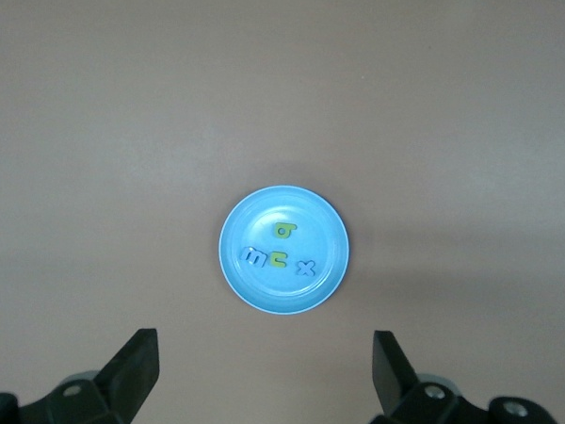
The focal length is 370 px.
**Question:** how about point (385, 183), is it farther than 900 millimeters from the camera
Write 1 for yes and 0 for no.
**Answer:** 0

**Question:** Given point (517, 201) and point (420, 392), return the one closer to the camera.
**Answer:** Point (420, 392)

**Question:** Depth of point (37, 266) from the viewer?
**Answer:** 611 millimeters

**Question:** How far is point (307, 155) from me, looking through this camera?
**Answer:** 575 millimeters

